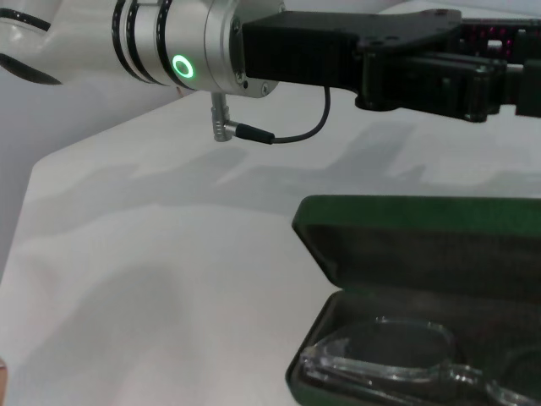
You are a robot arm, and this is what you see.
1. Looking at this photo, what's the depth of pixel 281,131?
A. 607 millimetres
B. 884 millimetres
A
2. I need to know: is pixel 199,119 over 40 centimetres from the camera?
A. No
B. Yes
B
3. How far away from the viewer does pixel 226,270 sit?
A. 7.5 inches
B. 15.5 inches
B
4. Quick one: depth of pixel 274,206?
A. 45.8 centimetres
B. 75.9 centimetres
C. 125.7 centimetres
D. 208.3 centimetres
A
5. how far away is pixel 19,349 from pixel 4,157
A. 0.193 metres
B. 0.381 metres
B
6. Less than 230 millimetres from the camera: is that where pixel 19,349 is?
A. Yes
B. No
B
